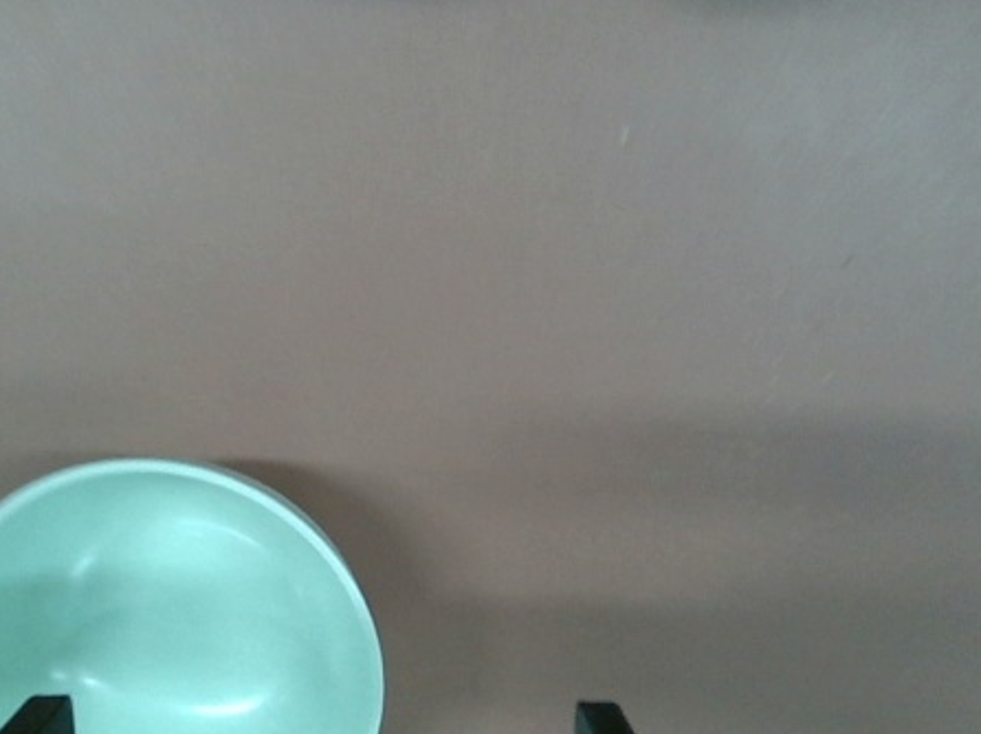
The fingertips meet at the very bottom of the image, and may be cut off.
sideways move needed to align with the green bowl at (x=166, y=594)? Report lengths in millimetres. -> 65 mm left.
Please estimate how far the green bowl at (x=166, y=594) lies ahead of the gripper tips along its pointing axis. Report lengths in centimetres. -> 12.9 cm.
